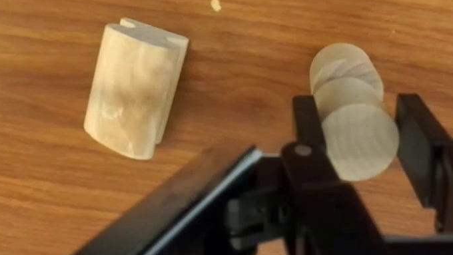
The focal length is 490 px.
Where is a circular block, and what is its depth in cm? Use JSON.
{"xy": [361, 136], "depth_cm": 16.1}
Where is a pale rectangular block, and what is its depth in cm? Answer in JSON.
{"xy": [135, 88], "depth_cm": 20.4}
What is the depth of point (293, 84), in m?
0.23
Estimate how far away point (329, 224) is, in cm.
9.0
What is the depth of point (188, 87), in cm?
23.3
